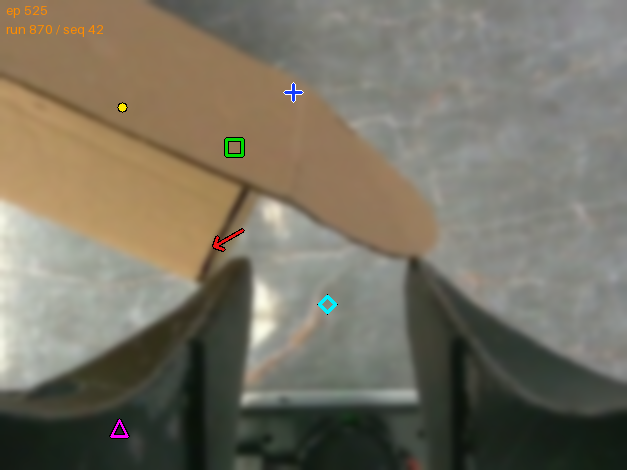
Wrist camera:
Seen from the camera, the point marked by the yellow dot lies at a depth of 13 cm.
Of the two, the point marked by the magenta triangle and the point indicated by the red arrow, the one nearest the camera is the point marked by the magenta triangle.
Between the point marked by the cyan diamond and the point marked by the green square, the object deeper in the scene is the point marked by the cyan diamond.
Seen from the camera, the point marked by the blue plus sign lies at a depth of 16 cm.
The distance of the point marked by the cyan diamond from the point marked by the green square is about 24 cm.
